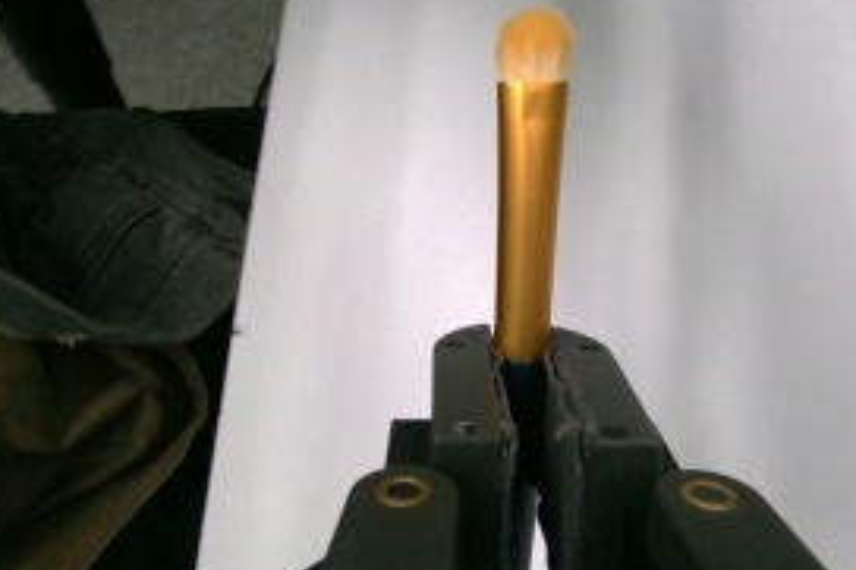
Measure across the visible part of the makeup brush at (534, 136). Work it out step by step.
Physical span: about 4.6 cm
Edge pixels: (532, 360), (536, 11)
Apparent span = sqrt((536 - 532)^2 + (360 - 11)^2) = 349 px
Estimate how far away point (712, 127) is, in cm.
23.1
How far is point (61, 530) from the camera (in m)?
0.305
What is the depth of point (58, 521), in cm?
30.6
